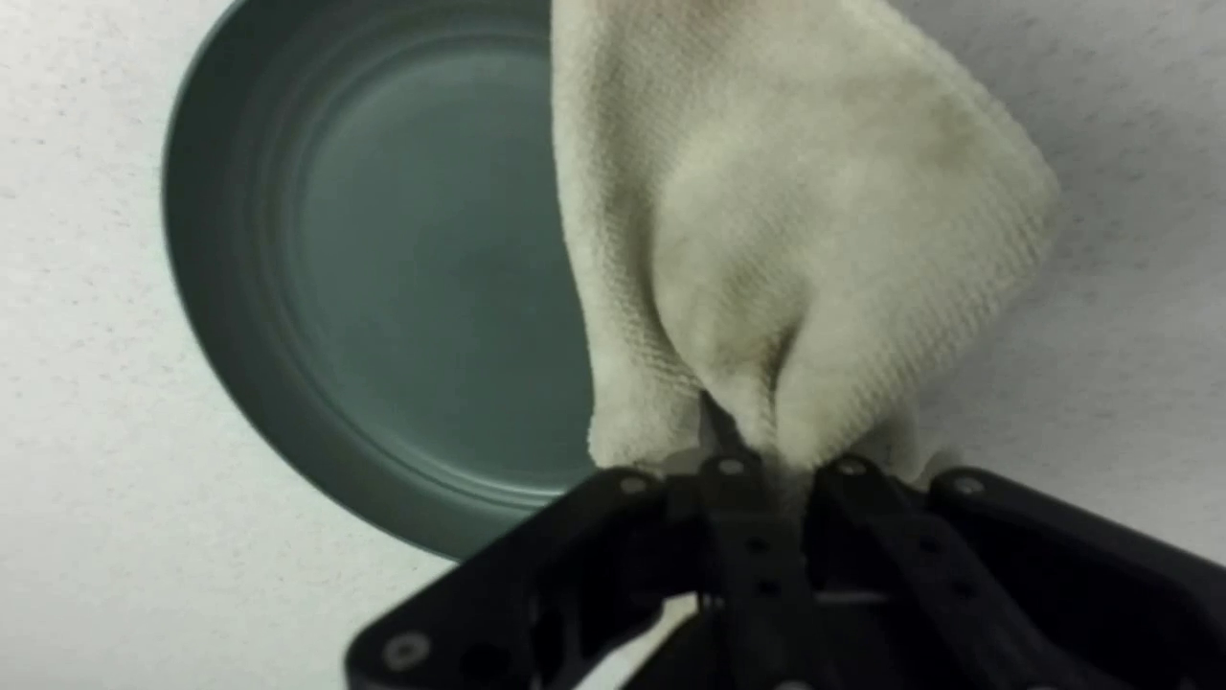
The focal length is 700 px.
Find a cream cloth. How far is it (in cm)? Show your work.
Pixel: (815, 192)
Edge pixels: (564, 236), (1046, 236)
Size in pixels = 1046 - 564 = 482 px
True size ≈ 9.8 cm
Distance = focal length × true size / size in pixels = 700 × 9.8 / 482 = 14.2 cm
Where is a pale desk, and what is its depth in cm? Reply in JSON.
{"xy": [85, 546], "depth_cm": 42.3}
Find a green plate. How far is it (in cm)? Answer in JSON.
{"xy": [431, 241], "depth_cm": 27.9}
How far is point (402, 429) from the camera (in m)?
0.32
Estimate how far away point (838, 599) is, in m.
0.10
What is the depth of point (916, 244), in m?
0.14
